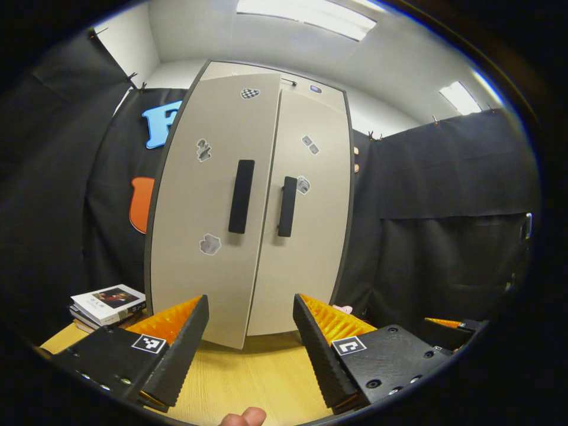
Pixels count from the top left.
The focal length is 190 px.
**How far apart are the surface at x=119, y=269 and the surface at x=377, y=232 in real space, point to point in cm? Roughly is fine.**
151

**Give me the range from the camera to the surface at x=265, y=223. In cm, please. Roughly is fine.**
39

**Please tell me the depth of the surface at x=377, y=232 as seen from the camera. In cm, please. Roughly is fine.**
115

**Which one is less deep in the scene, the surface at x=119, y=269 or the surface at x=319, y=353?**
surface at x=319, y=353

**What distance separates the surface at x=213, y=122 from the surface at x=384, y=208 in cm? Roughly is fine.**
116

**please estimate depth for the surface at x=275, y=290
In cm, please. Roughly is fine.**
41

**Along the viewing direction, how far away is the surface at x=213, y=122 in cm? Roughly is fine.**
38

